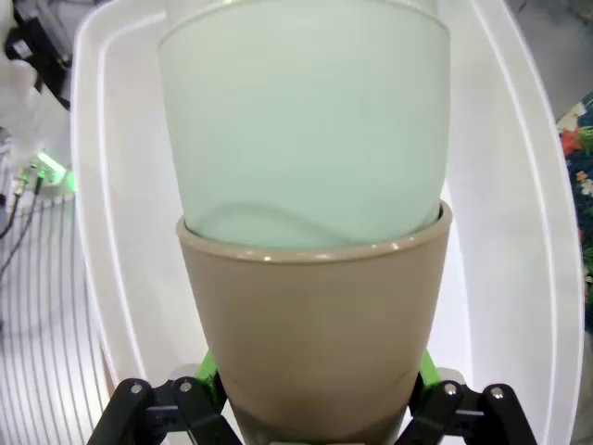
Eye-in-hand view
<question>How far is the mint cup at pixel x=305, y=120 from where the picture was taken? A rough figure will do.</question>
<answer>2 inches</answer>
<question>What's the depth to the tan cup at pixel x=315, y=324? A rough figure will do.</question>
<answer>3 inches</answer>
<question>Pick the nearer of the spot at x=366, y=357 and the spot at x=37, y=234.</question>
<answer>The spot at x=366, y=357</answer>
<question>From the camera, how far is the spot at x=425, y=242? A rough figure will do.</question>
<answer>3 inches</answer>
<question>Looking at this photo, what's the depth of the spot at x=304, y=389? A rough figure will do.</question>
<answer>3 inches</answer>
<question>Find the depth of the spot at x=314, y=375. A rough figure will do.</question>
<answer>3 inches</answer>
<question>How far away from the viewer does the spot at x=258, y=300 sit? A rough figure will do.</question>
<answer>3 inches</answer>
